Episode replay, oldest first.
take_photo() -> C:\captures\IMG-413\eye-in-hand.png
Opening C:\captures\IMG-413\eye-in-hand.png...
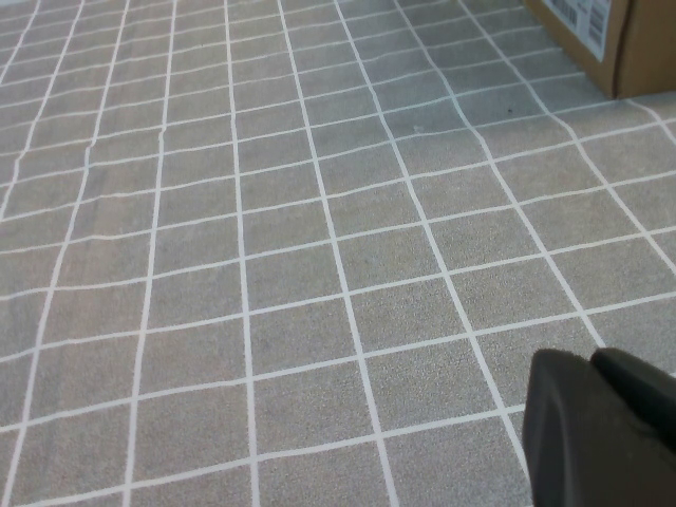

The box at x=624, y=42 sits 14.4 inches from the camera.
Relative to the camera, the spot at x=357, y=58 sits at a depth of 18.7 inches.
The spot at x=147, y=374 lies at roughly 11.2 inches from the camera.
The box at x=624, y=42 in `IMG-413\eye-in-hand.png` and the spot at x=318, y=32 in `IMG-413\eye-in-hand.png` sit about 9.6 inches from each other.
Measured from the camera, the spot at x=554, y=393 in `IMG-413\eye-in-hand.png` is 3.3 inches away.
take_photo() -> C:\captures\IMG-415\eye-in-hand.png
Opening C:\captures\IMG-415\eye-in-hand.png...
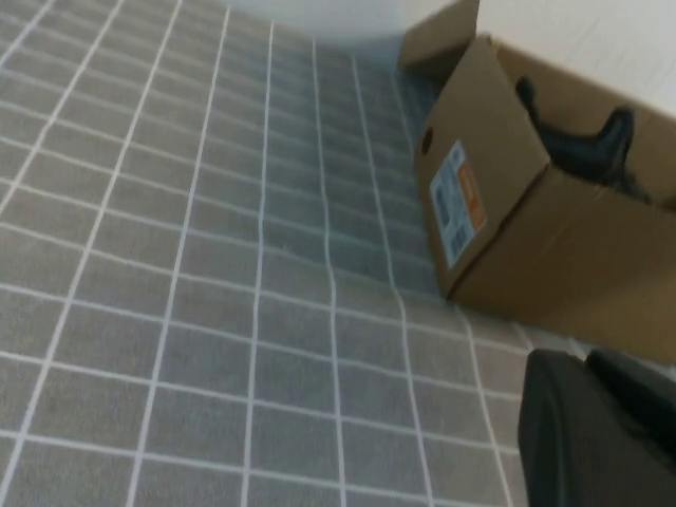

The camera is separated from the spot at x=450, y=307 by 17.4 inches.
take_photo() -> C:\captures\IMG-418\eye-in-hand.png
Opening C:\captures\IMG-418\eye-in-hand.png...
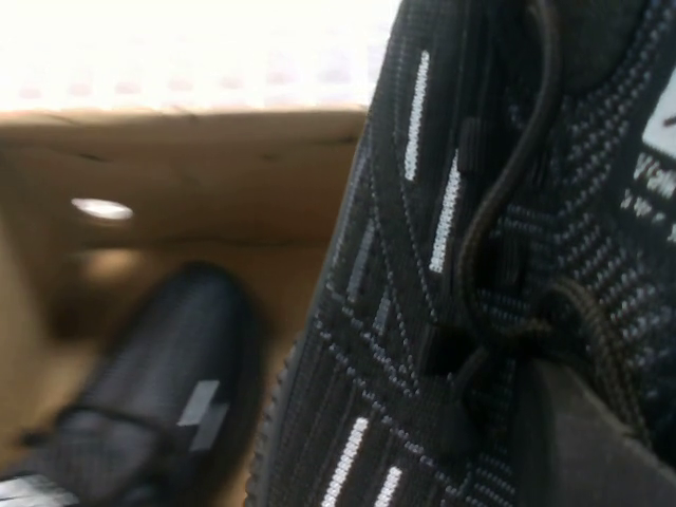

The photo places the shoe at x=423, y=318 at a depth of 4.9 inches.
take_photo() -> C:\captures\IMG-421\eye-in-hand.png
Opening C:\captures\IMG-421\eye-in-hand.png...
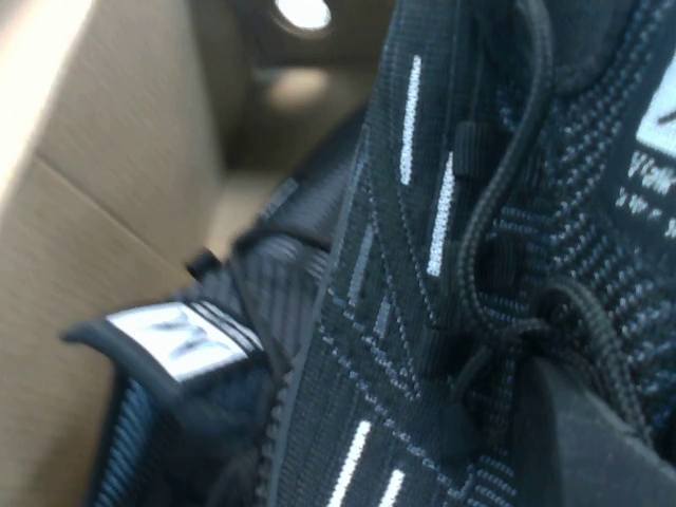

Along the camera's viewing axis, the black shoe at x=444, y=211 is 5.1 inches out.
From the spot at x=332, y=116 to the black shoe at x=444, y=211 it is 7.9 inches.
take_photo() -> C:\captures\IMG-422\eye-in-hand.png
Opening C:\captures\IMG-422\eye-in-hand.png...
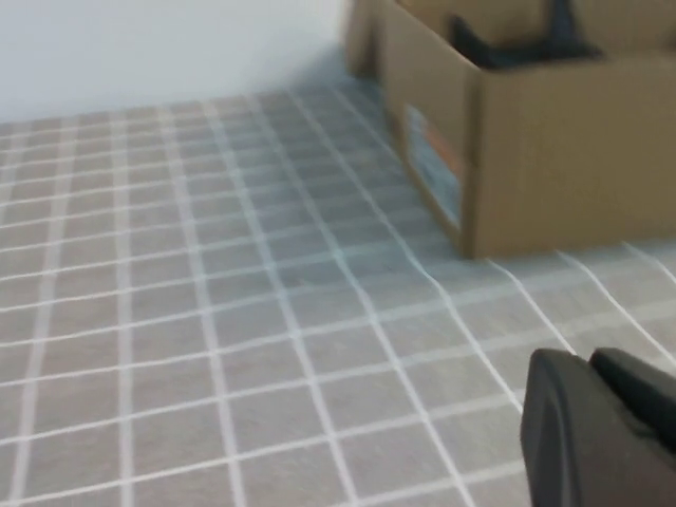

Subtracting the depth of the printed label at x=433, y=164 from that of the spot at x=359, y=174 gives 3.4 inches.
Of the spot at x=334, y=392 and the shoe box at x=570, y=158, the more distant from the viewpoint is the shoe box at x=570, y=158.
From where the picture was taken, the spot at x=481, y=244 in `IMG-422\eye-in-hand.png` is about 16.7 inches away.
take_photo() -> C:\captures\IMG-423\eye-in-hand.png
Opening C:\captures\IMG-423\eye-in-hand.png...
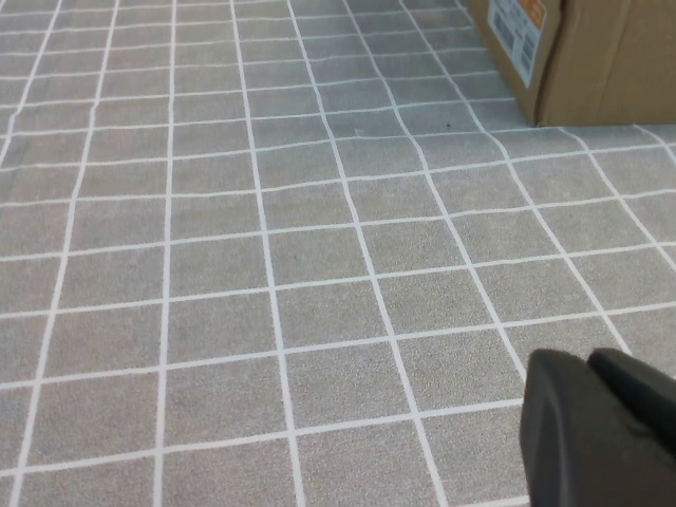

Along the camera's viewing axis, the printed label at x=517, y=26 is 16.5 inches out.
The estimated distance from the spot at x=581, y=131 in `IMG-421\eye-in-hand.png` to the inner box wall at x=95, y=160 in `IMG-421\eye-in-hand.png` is 6.7 inches.
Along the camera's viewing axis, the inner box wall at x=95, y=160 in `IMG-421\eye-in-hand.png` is 8.8 inches out.
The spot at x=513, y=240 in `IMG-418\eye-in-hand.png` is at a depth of 4.5 inches.
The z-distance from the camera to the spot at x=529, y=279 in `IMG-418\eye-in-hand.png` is 4.4 inches.
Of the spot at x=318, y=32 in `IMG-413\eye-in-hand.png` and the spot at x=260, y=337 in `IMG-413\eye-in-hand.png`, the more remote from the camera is the spot at x=318, y=32 in `IMG-413\eye-in-hand.png`.
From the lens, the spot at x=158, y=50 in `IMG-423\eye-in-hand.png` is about 18.9 inches away.
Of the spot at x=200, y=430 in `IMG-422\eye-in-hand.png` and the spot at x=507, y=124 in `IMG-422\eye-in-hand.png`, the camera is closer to the spot at x=200, y=430 in `IMG-422\eye-in-hand.png`.
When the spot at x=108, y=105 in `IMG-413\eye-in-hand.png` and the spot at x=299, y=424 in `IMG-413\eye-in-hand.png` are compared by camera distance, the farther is the spot at x=108, y=105 in `IMG-413\eye-in-hand.png`.
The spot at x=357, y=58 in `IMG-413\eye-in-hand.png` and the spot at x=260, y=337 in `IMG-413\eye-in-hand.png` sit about 10.6 inches from each other.
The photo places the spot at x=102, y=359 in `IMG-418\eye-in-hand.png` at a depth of 13.4 inches.
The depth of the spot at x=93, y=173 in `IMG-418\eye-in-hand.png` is 13.6 inches.
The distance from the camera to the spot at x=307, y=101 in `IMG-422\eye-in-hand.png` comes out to 27.6 inches.
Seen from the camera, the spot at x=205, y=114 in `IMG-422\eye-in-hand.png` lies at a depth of 26.7 inches.
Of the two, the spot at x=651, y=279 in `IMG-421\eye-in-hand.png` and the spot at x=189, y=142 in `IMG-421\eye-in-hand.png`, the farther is the spot at x=189, y=142 in `IMG-421\eye-in-hand.png`.
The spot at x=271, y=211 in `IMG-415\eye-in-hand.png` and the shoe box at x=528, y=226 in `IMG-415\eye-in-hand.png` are 6.7 inches apart.
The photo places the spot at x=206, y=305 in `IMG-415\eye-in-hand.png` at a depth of 14.1 inches.
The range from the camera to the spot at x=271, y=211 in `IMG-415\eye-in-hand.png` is 17.5 inches.
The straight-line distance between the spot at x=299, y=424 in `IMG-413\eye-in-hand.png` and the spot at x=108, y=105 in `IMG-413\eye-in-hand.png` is 12.8 inches.
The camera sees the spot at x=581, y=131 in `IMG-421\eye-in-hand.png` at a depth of 4.2 inches.
